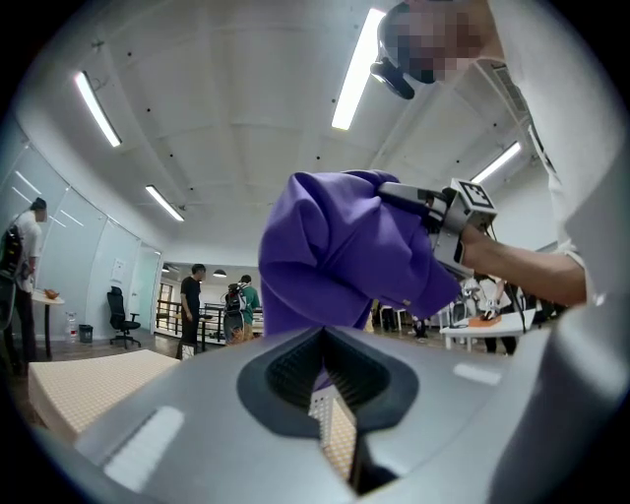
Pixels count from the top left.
What's the range from the camera to the spot at (213, 251)? Give it in cm.
369 centimeters
Along the viewing direction, how far away is the spot at (206, 151)? Give it in cm.
210 centimeters
Which of the spot at (337, 163) or the spot at (242, 132) is the shorter distance from the camera?
The spot at (242, 132)
What's the depth to the spot at (228, 161)? Give it in cm.
245 centimeters
is the spot at (256, 161) further away than 500 centimeters from cam
True or false?
False
